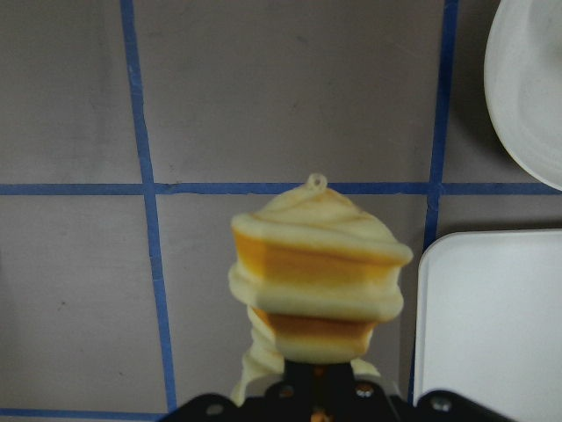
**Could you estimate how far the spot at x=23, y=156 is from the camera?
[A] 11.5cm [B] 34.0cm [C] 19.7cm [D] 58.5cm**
B

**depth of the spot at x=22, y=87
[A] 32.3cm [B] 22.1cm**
A

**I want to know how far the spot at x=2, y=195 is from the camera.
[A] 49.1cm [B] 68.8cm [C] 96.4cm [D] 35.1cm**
D

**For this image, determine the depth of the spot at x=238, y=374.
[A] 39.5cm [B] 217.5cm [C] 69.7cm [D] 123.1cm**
A

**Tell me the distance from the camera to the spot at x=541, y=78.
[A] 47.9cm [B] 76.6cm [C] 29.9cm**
C

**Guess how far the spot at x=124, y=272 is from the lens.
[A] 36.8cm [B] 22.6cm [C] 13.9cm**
A

